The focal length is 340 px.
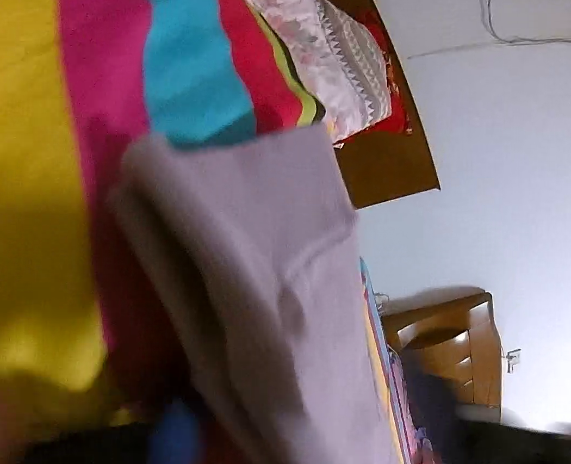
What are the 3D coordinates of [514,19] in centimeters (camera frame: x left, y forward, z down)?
(-107.7, 111.4, -109.3)

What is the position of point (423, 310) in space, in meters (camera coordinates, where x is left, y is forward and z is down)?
(-0.705, 1.583, 0.394)

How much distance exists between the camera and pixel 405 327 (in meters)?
1.525

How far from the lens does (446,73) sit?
1305 mm

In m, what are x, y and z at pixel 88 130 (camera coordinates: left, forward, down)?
(0.050, 0.072, -0.026)

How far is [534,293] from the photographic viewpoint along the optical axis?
142.7 cm

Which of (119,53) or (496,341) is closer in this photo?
(119,53)

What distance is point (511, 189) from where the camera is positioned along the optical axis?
135.2 cm

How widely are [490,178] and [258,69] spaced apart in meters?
1.560

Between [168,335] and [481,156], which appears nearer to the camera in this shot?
[168,335]

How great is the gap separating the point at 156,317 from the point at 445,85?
1619 millimetres

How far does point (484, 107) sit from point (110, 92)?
164.8 centimetres

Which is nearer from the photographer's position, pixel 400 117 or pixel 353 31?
pixel 353 31

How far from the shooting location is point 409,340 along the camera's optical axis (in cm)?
154.6

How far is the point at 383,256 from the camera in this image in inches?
63.53

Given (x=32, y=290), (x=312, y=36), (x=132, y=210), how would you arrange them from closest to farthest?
(x=32, y=290) → (x=132, y=210) → (x=312, y=36)

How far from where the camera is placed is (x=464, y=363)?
1487 mm

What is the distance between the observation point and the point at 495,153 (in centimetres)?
133.5

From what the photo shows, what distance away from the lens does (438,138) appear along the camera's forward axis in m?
1.397

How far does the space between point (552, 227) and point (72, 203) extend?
1.886m

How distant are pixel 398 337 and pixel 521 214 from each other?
881mm

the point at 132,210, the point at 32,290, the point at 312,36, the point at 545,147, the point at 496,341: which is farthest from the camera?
the point at 496,341
